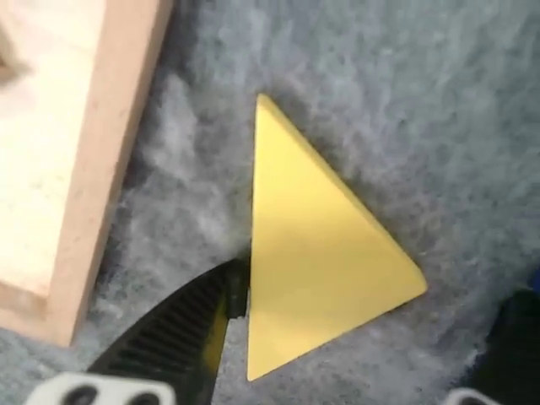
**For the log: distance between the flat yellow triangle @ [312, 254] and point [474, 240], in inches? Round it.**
Approx. 2 inches.

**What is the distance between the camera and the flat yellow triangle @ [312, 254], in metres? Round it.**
Approx. 0.10 metres.

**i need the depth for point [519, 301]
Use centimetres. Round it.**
Approx. 10 centimetres.

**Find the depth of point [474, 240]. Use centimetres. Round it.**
Approx. 11 centimetres.

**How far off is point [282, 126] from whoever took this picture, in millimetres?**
Approx. 89 millimetres.

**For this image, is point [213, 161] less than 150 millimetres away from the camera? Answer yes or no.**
Yes.

